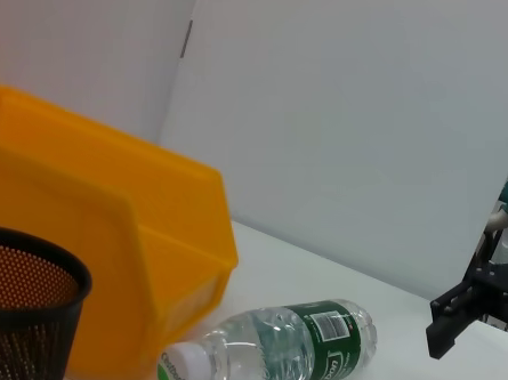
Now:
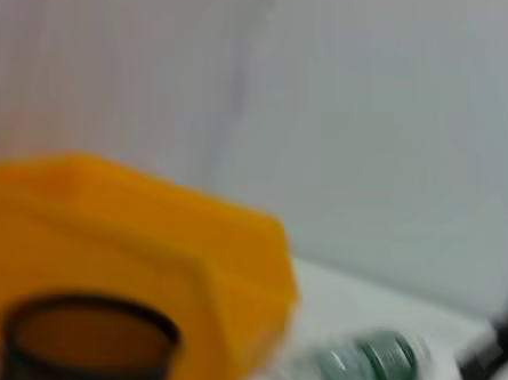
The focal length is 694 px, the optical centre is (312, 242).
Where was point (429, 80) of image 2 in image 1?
[391, 48]
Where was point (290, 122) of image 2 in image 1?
[244, 84]
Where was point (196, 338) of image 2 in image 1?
[118, 292]
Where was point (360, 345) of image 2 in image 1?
[301, 311]
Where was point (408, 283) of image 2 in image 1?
[358, 260]
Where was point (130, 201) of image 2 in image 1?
[58, 146]
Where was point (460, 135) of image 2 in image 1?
[420, 107]
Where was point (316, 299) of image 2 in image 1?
[261, 269]
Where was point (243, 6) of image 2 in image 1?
out of view
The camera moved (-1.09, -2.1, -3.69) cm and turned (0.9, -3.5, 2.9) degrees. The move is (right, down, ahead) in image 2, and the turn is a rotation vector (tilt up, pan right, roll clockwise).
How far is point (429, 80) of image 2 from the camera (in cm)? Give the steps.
In image 1: (391, 48)
Lens distortion: small
Corrected for the turn = (391, 48) rotated by (-0.9, 3.5, -2.9) degrees = (424, 53)
Shift in y = 53 - 80 = -27 px
Pixels from centre = 53 - 242 = -189 px
Depth = (focal length * move down - pixels from centre * move ahead) / shift = (694 * (-2.1) - (-189) * (-3.69)) / (-27) = (-1457.4 - 697.41) / (-27) = -2154.81 / (-27) = 79.8 cm
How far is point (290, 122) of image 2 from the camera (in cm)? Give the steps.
In image 1: (244, 84)
Lens distortion: small
Corrected for the turn = (244, 84) rotated by (-0.9, 3.5, -2.9) degrees = (279, 99)
Shift in y = 99 - 122 = -23 px
Pixels from centre = 99 - 242 = -143 px
Depth = (focal length * move down - pixels from centre * move ahead) / shift = (694 * (-2.1) - (-143) * (-3.69)) / (-23) = (-1457.4 - 527.67) / (-23) = -1985.07 / (-23) = 86.3 cm
